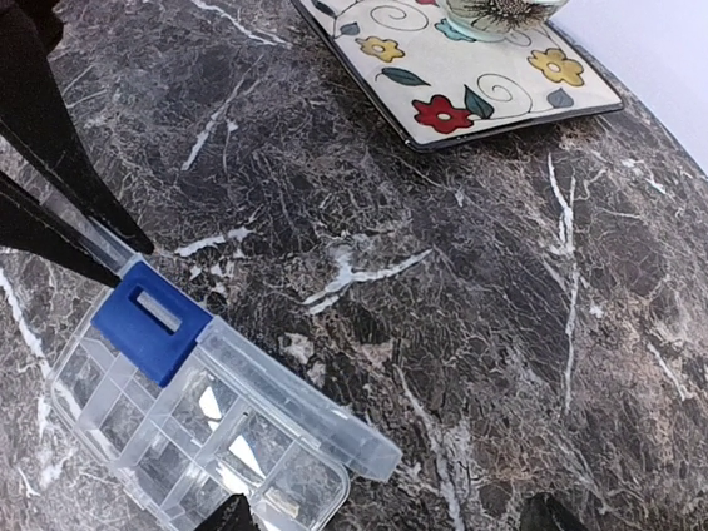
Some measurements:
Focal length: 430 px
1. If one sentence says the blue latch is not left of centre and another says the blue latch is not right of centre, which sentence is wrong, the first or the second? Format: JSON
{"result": "the first"}
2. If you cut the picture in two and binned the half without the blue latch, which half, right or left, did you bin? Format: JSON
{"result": "right"}
